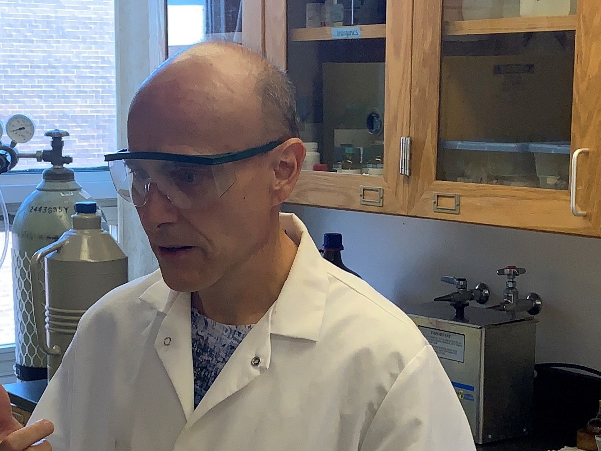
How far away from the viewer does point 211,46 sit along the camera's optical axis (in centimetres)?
140

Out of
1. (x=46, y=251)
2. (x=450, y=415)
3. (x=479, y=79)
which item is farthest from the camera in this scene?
(x=46, y=251)

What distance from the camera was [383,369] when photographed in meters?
1.34

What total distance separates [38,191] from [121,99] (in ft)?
1.47

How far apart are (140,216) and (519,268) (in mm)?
1309

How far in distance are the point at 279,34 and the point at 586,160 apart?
862 millimetres

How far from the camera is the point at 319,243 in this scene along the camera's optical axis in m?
2.99

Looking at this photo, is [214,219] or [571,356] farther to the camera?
[571,356]

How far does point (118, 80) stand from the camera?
10.4 ft

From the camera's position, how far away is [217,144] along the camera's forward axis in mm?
1346

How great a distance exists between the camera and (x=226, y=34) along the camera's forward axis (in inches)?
106

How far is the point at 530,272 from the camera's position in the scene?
251 cm

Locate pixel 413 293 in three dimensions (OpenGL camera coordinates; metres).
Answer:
(0.29, -0.18, -2.74)

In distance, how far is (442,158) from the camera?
7.27 feet

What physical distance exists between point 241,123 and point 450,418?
467 millimetres

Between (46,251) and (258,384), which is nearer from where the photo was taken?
(258,384)

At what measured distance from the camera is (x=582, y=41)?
196 cm

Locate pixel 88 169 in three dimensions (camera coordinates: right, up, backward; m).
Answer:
(-0.67, 0.18, -3.21)

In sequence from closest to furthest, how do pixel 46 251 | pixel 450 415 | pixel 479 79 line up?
pixel 450 415
pixel 479 79
pixel 46 251

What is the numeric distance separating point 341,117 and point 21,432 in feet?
4.34

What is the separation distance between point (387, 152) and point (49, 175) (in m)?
1.08

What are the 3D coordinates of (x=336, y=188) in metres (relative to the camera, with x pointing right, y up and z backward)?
(0.08, 0.08, -2.41)

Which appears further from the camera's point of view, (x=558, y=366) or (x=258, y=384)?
(x=558, y=366)
